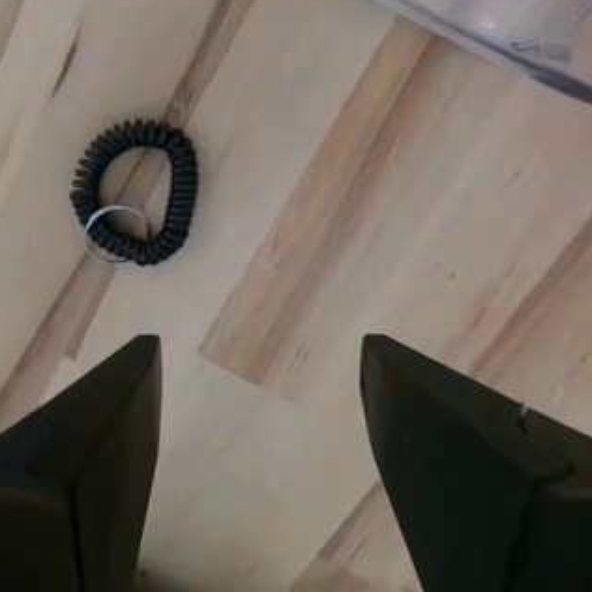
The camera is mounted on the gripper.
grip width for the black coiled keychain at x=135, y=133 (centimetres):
4.3
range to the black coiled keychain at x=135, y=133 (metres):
0.211
